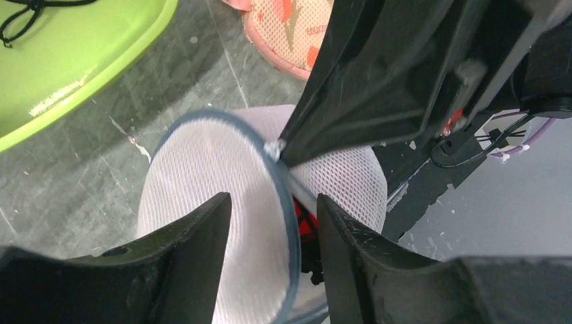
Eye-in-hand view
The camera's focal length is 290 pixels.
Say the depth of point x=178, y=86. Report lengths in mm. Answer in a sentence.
From the viewpoint of this photo, point x=178, y=86 is 304 mm away.

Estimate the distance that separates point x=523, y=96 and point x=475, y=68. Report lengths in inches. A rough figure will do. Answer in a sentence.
The vector from point x=523, y=96 to point x=475, y=68 has a length of 10 in.

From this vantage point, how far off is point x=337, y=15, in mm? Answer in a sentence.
Point x=337, y=15 appears at a camera distance of 120 mm.

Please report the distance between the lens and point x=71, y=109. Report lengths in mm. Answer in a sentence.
In camera coordinates, point x=71, y=109 has a depth of 214 mm.

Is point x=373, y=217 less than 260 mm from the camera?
Yes

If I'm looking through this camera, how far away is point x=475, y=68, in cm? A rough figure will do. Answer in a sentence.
The range from the camera to point x=475, y=68 is 11 cm.

